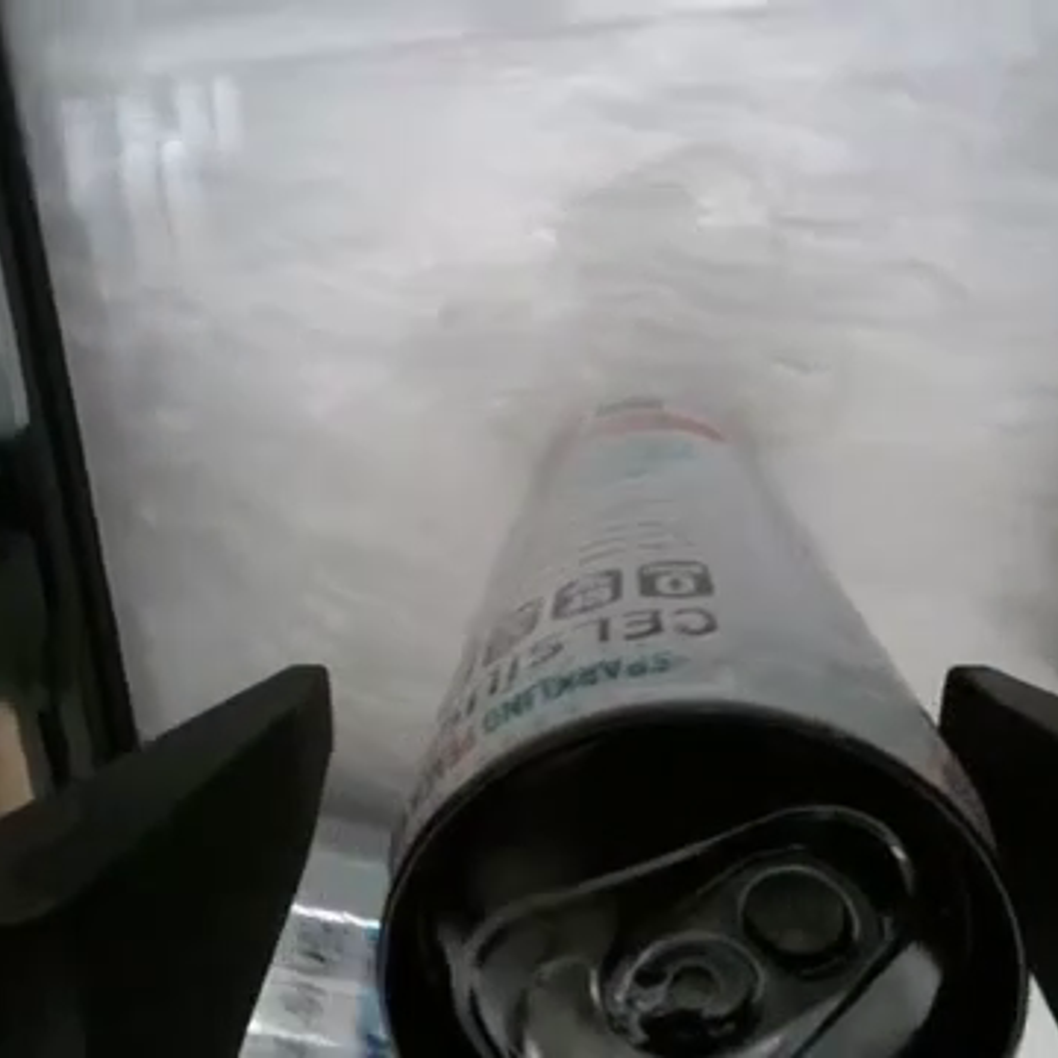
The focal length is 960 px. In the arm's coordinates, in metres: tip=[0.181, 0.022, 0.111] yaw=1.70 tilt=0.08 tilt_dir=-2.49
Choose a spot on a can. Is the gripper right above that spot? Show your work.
Can: pixel (692, 856)
Where the gripper would land: (628, 704)
Error right in the picture ~ 0.004 m
Error up in the picture ~ 0.000 m
Picture right, in the arm's axes = (cos(yaw), sin(yaw)) = (cos(1.70), sin(1.70)) = (-0.129, 0.992)
Picture up, in the arm's axes = (-sin(yaw), cos(yaw)) = (-0.992, -0.129)
Move = error right * picture right + error up * picture up = 0.004 * (-0.129, 0.992) + 0.000 * (-0.992, -0.129) = (-0.001, 0.004) m
New position = tip + move = (0.181, 0.022) + (-0.001, 0.004) = (0.180, 0.026) m
Distance to move = sqrt((-0.001)**2 + 0.004**2) = 0.004 m
Lined up (within 0.02 m)? 0.004 < 0.02, so yes
